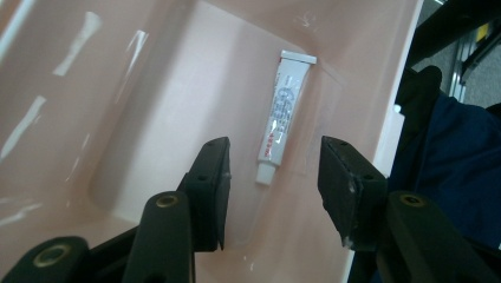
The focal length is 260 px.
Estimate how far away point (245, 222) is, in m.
0.23
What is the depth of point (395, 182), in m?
0.32
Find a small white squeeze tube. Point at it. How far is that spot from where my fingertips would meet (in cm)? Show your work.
Where the fingertips would meet: at (272, 158), depth ≈ 11.4 cm
Small white squeeze tube: at (282, 116), depth ≈ 22.9 cm
Forward = object depth − fingertip depth = 22.9 − 11.4 = 11.5 cm
Right of the fingertips ≈ 1.9 cm
Down from the fingertips ≈ -3.0 cm
Total distance = √(forward² + right² + down²) = √(11.5² + 1.9² + (-3.0)²) = 12.0 cm
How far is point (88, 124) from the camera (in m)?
0.19
